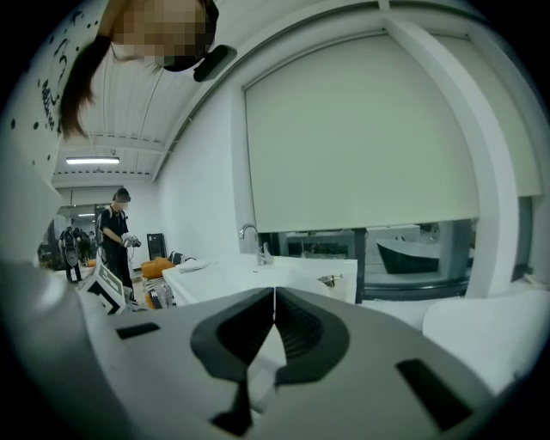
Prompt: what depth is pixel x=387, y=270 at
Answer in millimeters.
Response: approx. 1108 millimeters

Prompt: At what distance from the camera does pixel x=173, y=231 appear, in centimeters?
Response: approx. 200.2 centimeters

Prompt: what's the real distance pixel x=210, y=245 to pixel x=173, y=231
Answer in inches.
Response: approx. 57.4 inches

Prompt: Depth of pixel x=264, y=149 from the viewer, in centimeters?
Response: approx. 96.6 centimeters

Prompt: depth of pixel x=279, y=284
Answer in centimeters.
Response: approx. 56.0 centimeters

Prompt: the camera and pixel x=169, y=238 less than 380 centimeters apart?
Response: yes

